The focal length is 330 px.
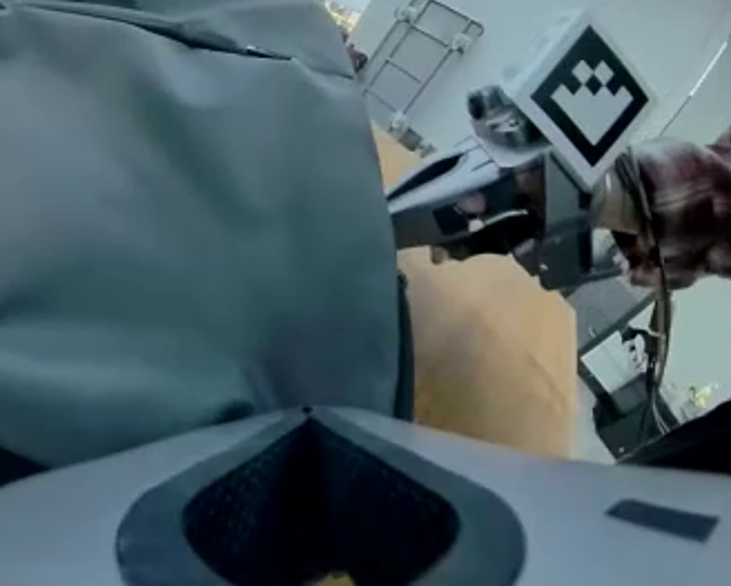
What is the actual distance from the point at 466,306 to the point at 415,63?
2549 mm

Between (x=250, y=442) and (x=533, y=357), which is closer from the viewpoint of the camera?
(x=250, y=442)

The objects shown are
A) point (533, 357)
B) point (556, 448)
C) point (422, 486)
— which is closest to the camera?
point (422, 486)

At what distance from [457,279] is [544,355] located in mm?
119

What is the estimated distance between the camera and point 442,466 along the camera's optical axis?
7.6 cm

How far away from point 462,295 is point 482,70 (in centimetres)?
241.2

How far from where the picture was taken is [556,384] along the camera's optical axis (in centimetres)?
30.9

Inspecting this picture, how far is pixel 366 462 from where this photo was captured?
0.279ft

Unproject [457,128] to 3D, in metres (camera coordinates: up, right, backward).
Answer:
(1.156, 0.696, -2.237)

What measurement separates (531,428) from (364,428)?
0.203 metres

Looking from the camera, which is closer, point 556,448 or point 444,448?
point 444,448

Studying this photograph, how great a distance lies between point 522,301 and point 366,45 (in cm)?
273.7

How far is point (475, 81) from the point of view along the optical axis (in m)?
2.070

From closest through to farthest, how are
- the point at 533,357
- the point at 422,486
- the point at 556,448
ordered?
the point at 422,486, the point at 556,448, the point at 533,357

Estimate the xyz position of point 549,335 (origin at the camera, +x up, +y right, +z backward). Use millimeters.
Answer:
(-51, 209, -374)

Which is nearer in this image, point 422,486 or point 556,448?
point 422,486

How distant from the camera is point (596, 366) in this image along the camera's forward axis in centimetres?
247.0

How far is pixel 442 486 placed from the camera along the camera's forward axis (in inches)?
2.67

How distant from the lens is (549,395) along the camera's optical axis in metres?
0.289

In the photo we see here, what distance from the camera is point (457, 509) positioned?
0.061m

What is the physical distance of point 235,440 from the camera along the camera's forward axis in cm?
8.7

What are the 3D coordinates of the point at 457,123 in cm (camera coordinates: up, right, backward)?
(118.4, 69.6, -222.2)
